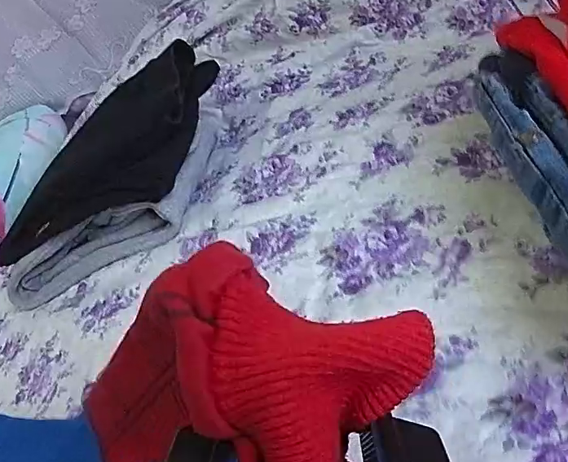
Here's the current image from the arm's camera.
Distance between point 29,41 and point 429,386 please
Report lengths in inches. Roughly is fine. 35
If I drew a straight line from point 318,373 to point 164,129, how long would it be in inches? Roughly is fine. 16
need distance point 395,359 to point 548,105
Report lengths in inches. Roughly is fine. 8
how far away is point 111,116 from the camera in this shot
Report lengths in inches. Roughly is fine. 20
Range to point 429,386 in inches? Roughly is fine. 8
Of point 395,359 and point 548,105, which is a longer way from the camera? point 548,105
